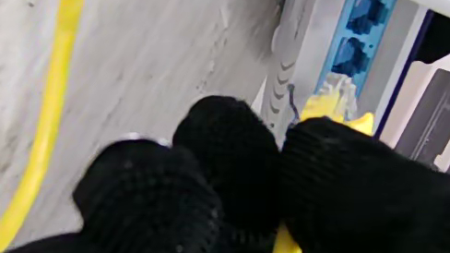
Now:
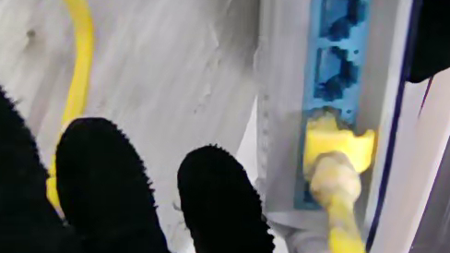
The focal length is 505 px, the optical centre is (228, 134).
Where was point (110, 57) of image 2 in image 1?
[132, 32]
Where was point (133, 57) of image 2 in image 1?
[152, 33]
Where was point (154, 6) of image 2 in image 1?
out of view
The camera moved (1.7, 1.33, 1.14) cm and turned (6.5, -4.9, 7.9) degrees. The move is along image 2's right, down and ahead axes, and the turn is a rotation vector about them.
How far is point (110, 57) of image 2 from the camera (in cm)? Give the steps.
In image 1: (132, 32)
Lens distortion: small
With the camera's turn undone = (132, 32) rotated by (-6.5, 4.9, -7.9) degrees = (168, 102)
Shift in x = 168 - 110 = 58 px
Pixels from centre = 168 - 228 = -60 px
Depth = (focal length * move right - pixels from centre * move ahead) / shift = (505 * 1.7 - (-60) * 1.14) / 58 = (858.5 - (-68.4)) / 58 = 926.9 / 58 = 16.0 cm
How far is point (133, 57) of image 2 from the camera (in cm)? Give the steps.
In image 1: (152, 33)
Lens distortion: small
With the camera's turn undone = (152, 33) rotated by (-6.5, 4.9, -7.9) degrees = (188, 100)
Shift in x = 188 - 133 = 55 px
Pixels from centre = 188 - 228 = -40 px
Depth = (focal length * move right - pixels from centre * move ahead) / shift = (505 * 1.7 - (-40) * 1.14) / 55 = (858.5 - (-45.6)) / 55 = 904.1 / 55 = 16.4 cm
